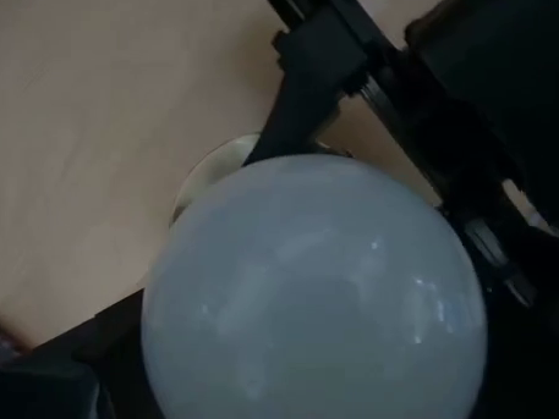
Estimate the true distance between point (367,158) and point (515,163). Use millimeters. Roughly is fine. Just the number.
136
What is the distance between the camera and point (116,104)? Use millimeters. Roughly is fine. Just the number.
193
For point (515,163) and point (50,393), which is farther from the camera?
point (515,163)
Which of point (367,158) or point (530,156) is the shorter distance from the camera?
point (530,156)
